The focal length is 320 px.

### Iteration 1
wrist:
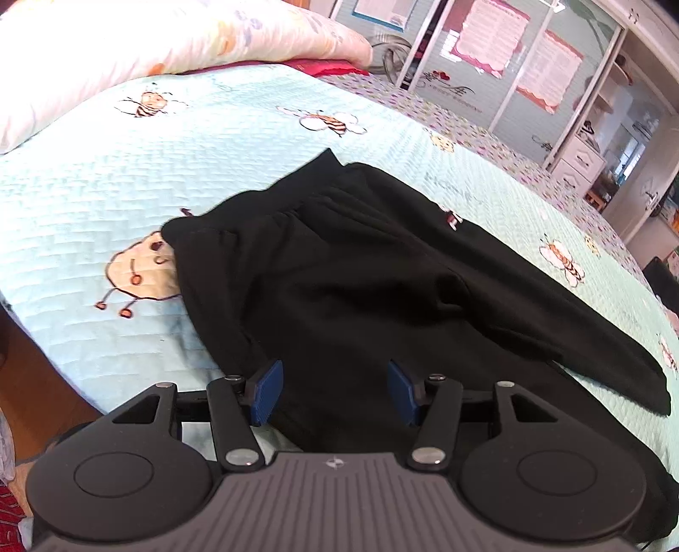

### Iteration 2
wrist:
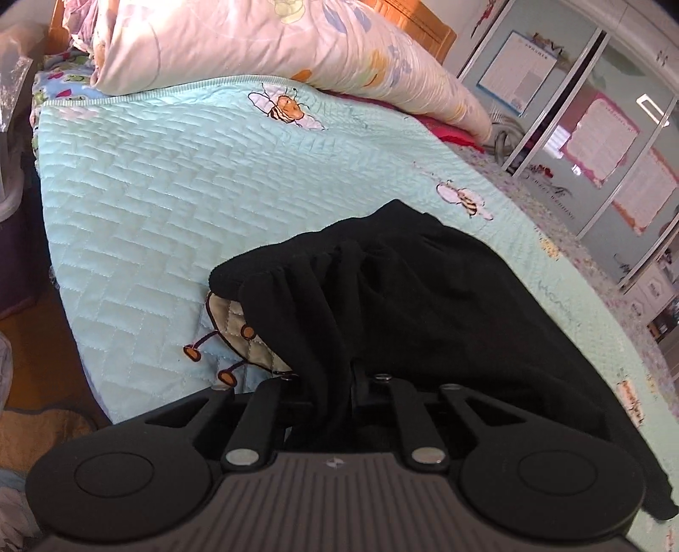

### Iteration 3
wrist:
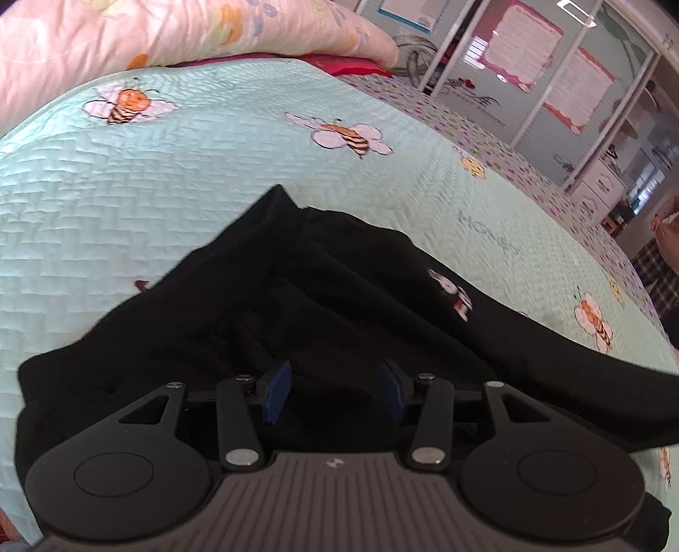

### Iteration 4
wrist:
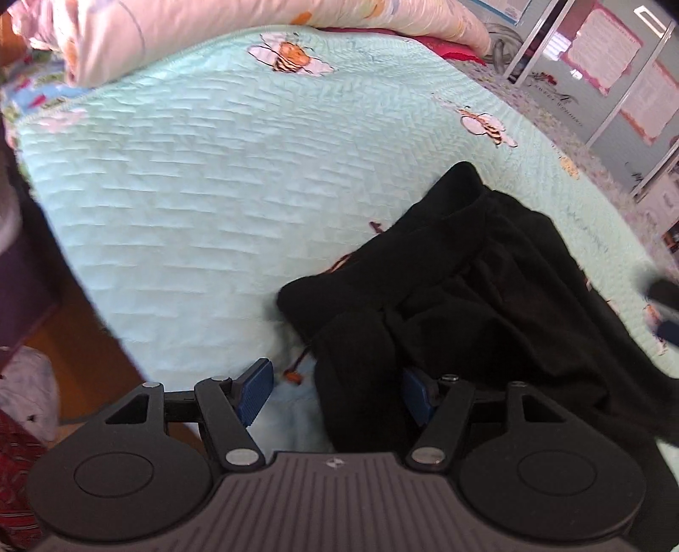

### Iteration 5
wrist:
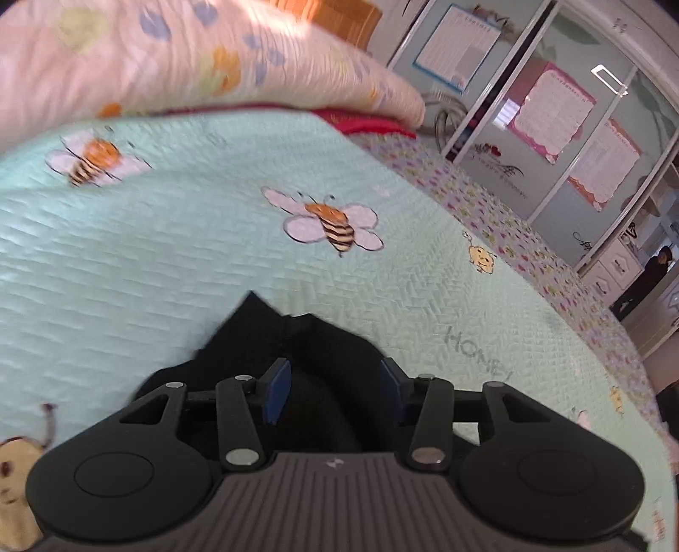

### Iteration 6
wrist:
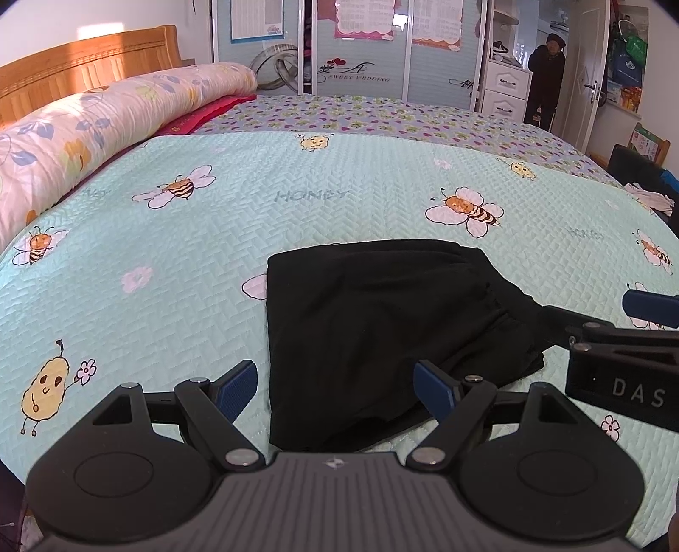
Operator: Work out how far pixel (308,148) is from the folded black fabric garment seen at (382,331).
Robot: 59.3 cm.
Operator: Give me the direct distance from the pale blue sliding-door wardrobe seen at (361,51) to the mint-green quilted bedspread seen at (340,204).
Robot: 200.2 cm.
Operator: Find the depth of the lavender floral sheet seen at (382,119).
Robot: 99.1 cm.
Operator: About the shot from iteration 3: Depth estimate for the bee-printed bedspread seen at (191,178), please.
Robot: 27.6 cm.
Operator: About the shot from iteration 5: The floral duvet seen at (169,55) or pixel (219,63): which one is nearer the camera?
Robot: The floral duvet seen at (169,55).
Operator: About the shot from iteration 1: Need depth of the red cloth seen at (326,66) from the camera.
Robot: 100.3 cm.
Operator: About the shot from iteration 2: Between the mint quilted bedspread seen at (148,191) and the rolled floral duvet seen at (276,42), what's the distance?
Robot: 29.9 cm.
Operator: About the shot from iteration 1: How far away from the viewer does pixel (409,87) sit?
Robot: 198.9 cm.
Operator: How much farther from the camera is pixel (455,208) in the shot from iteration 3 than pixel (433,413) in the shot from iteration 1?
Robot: 37.5 cm.
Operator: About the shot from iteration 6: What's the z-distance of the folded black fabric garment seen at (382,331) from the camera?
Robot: 28.0 cm.
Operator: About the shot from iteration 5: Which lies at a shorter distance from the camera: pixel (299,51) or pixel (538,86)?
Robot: Pixel (299,51).
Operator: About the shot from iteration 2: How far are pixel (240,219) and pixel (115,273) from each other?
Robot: 10.8 cm.
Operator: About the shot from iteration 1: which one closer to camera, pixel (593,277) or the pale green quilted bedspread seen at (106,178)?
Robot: The pale green quilted bedspread seen at (106,178).
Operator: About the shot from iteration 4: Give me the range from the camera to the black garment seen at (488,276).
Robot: 21.1 cm.
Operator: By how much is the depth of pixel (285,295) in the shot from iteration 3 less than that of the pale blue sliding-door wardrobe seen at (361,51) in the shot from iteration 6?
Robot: 158.0 cm.
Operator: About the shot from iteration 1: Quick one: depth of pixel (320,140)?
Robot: 47.3 cm.
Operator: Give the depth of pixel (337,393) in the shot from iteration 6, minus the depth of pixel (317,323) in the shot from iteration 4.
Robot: 8.3 cm.
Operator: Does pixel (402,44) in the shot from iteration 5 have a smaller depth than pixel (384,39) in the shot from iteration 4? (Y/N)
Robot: N.
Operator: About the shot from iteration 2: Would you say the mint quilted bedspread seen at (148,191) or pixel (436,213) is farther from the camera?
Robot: Pixel (436,213).
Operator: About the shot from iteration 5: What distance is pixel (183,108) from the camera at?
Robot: 39.4 cm.
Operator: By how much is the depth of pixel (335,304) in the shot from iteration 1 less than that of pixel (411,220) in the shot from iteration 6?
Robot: 25.2 cm.
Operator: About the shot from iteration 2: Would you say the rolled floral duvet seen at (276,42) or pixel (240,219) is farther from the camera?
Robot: The rolled floral duvet seen at (276,42).
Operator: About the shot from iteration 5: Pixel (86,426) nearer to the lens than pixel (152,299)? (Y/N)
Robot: Y.
